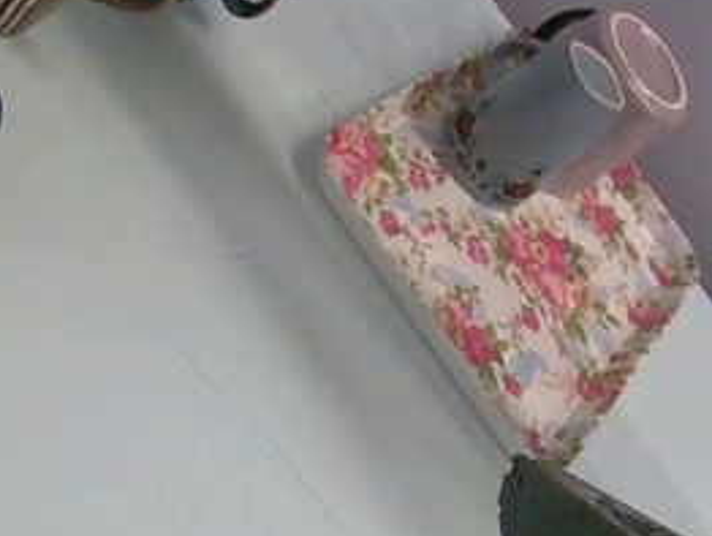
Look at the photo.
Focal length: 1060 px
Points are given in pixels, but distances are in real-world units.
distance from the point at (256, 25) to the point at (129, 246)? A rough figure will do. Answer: 19 centimetres.
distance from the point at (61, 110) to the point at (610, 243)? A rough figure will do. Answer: 40 centimetres.
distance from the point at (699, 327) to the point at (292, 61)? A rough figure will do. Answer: 36 centimetres.
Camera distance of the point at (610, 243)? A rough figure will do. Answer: 73 centimetres.
